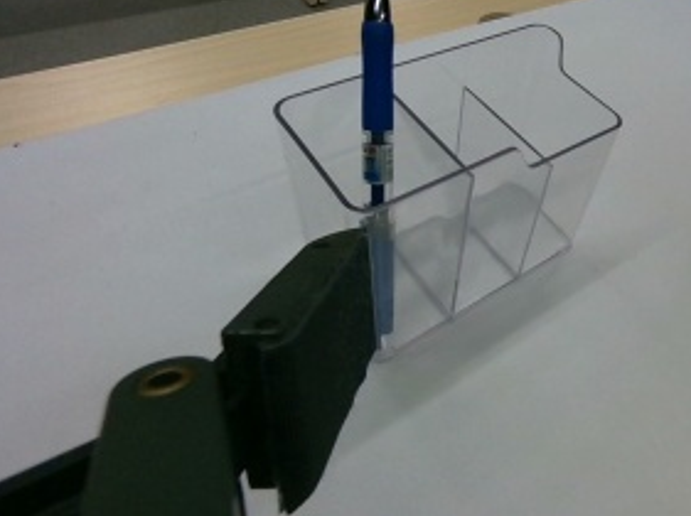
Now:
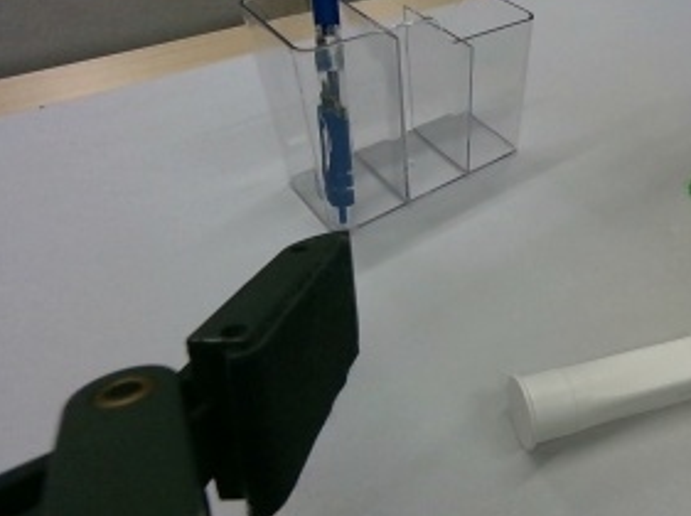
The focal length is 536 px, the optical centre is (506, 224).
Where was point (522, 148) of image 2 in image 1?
[578, 241]
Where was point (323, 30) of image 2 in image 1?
[373, 138]
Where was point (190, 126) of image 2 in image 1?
[195, 185]
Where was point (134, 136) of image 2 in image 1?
[127, 195]
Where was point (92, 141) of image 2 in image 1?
[77, 200]
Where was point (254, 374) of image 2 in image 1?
on the gripper
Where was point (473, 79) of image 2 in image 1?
[544, 195]
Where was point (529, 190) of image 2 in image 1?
[586, 302]
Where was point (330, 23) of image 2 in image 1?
[383, 129]
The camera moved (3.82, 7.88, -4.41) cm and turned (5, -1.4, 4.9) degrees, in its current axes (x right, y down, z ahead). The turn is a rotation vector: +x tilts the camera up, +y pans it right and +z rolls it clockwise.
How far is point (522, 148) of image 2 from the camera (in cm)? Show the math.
In image 1: (578, 241)
Lens distortion: small
With the camera's turn undone = (578, 241) rotated by (-5, 1.4, -4.9) degrees = (595, 281)
Disparity in y = 281 − 148 = 133 px
Pixels from centre = 281 − 224 = 57 px
Depth = (focal length × move down − pixels from centre × move ahead) ÷ disparity = (536 × 7.88 − 57 × (-4.41)) ÷ 133 = (4223.68 − (-251.37)) ÷ 133 = 4475.05 ÷ 133 = 33.6 cm
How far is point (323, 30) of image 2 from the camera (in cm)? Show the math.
In image 1: (373, 138)
Lens distortion: small
With the camera's turn undone = (373, 138) rotated by (-5, 1.4, -4.9) degrees = (383, 197)
Disparity in y = 197 − 30 = 167 px
Pixels from centre = 197 − 224 = -27 px
Depth = (focal length × move down − pixels from centre × move ahead) ÷ disparity = (536 × 7.88 − (-27) × (-4.41)) ÷ 167 = (4223.68 − 119.07) ÷ 167 = 4104.61 ÷ 167 = 24.6 cm
